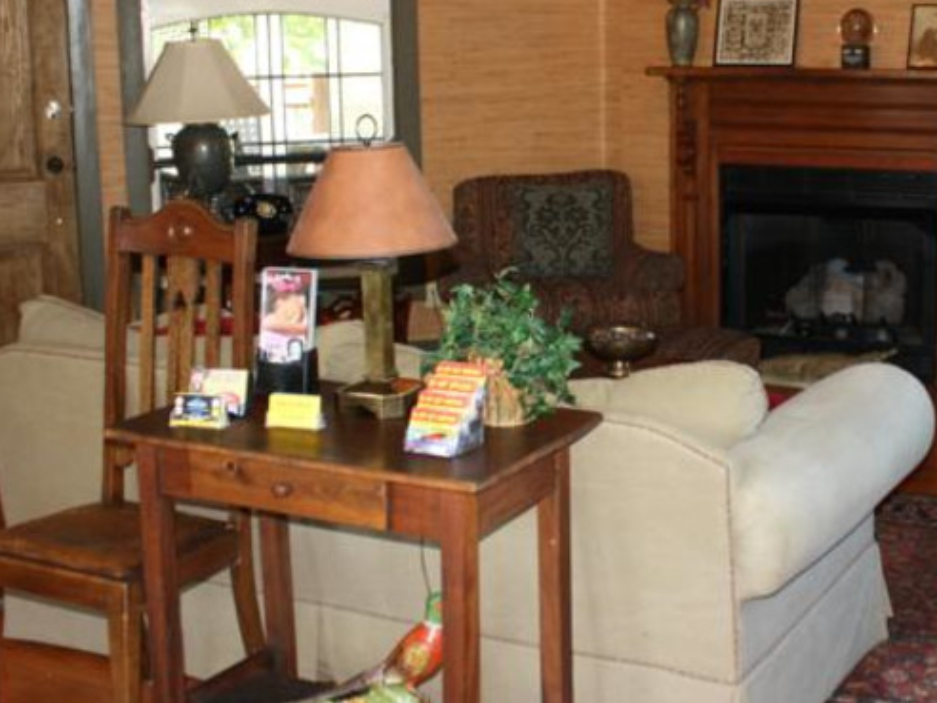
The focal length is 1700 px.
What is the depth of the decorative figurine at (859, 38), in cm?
719.1
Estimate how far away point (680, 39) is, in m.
7.453
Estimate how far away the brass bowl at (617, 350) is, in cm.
548.8
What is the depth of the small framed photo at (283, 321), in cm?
352.3
